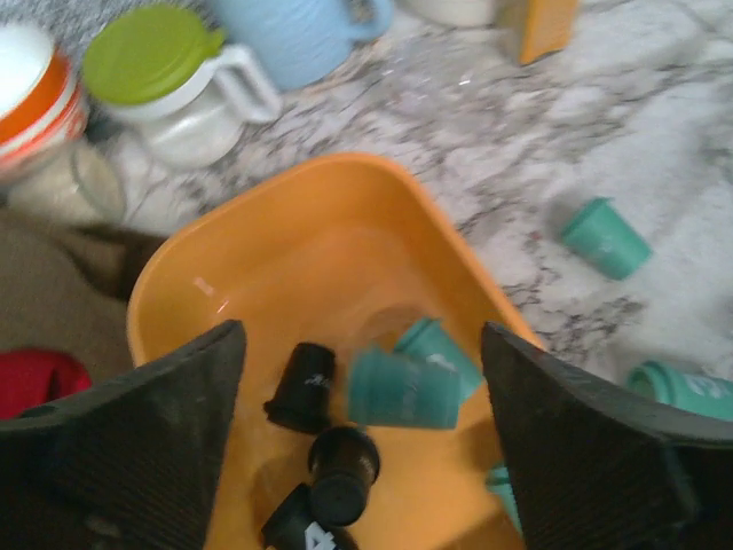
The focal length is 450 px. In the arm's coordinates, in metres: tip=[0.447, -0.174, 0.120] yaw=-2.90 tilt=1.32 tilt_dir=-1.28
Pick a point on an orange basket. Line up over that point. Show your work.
Orange basket: at (309, 246)
Spot straight below the gripper: (374, 371)
Gap right in the image: about -0.048 m
Gap up in the image: about 0.091 m
Image right, in the arm's axes = (cos(yaw), sin(yaw)) = (cos(-2.90), sin(-2.90)) = (-0.971, -0.239)
Image up, in the arm's axes = (-sin(yaw), cos(yaw)) = (0.239, -0.971)
Move = gap right * image right + gap up * image up = -0.048 * (-0.971, -0.239) + 0.091 * (0.239, -0.971) = (0.068, -0.077) m
Target = tip + move = (0.447, -0.174) + (0.068, -0.077) = (0.515, -0.251) m
Length of the move = sqrt(0.068^2 + (-0.077)^2) = 0.103 m
Lined up before the move (within 0.02 m)? 0.103 >= 0.02, so no
